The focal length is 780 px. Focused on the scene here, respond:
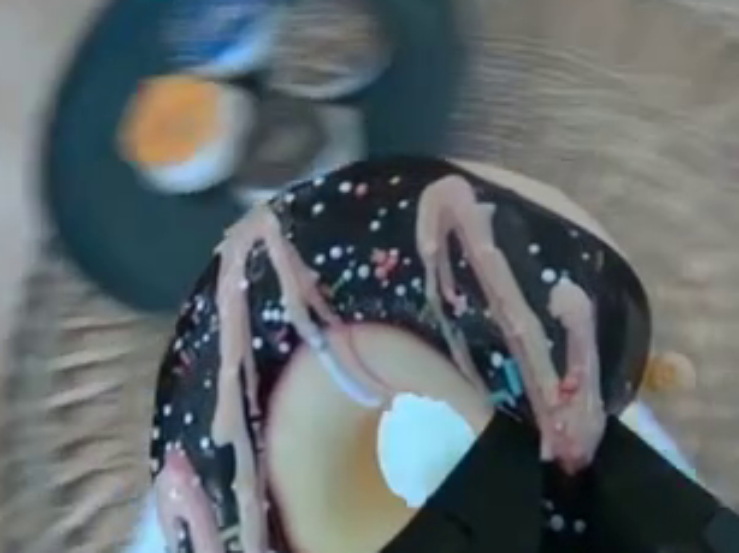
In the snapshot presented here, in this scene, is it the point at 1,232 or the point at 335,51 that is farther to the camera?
the point at 1,232

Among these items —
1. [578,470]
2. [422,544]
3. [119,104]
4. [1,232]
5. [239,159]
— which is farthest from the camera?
[1,232]

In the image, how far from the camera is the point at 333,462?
0.104 m

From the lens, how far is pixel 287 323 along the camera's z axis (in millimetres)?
107

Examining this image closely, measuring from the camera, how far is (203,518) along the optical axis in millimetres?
109

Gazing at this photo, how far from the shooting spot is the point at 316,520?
103mm

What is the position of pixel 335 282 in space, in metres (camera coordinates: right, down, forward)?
(-0.004, 0.001, 0.105)

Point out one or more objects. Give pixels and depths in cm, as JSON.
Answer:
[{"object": "chocolate-and-white donut", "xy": [400, 385], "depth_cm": 10.2}]

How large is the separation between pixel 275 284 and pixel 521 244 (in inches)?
1.38

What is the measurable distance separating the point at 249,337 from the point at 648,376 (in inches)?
6.98

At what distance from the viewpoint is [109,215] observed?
344 mm

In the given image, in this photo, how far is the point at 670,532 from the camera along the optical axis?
0.211 feet

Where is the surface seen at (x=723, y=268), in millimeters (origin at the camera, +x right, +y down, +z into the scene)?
(119, -3, 250)

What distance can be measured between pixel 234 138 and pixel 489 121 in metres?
0.103

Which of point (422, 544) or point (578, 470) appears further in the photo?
point (578, 470)

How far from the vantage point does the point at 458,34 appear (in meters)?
0.307

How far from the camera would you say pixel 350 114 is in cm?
32.2

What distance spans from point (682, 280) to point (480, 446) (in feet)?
0.632
